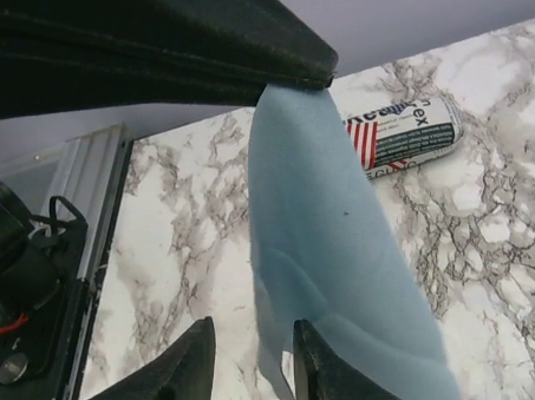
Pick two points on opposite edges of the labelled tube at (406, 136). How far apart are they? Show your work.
Actual size ≈ 6.3 cm
Edge pixels: (396, 103), (416, 166)
Apparent size = sqrt((416 - 396)^2 + (166 - 103)^2) = 66 px
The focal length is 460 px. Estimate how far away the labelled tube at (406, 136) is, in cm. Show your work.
Distance = focal length * actual size / apparent size = 460 * 6.3 / 66 = 43.9 cm
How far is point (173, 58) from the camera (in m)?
0.082
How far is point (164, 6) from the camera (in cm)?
7.5
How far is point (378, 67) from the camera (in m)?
0.557
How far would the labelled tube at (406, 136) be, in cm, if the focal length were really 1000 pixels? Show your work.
Distance = focal length * actual size / apparent size = 1000 * 6.3 / 66 = 95.5 cm
